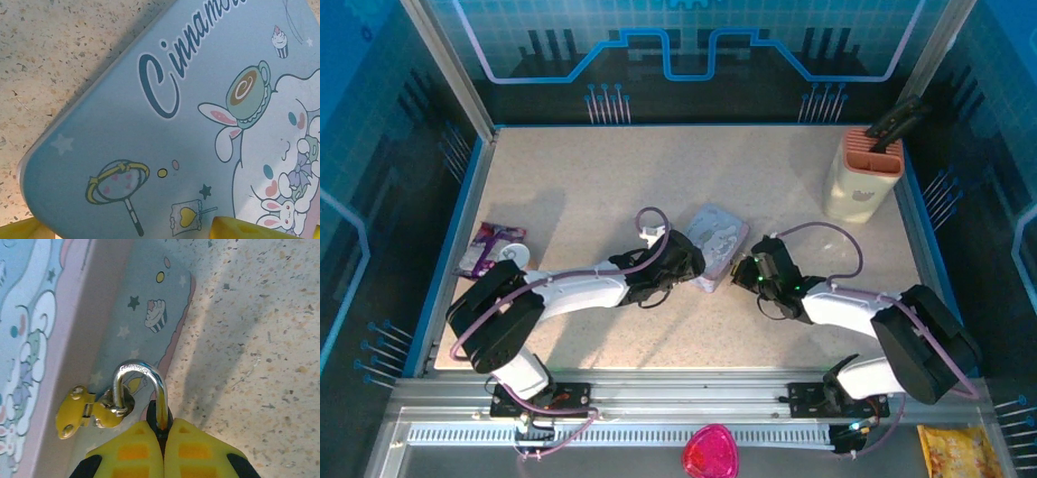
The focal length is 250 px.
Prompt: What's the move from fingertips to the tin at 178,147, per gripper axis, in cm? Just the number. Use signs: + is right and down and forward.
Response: [+1.9, -2.6, +1.9]

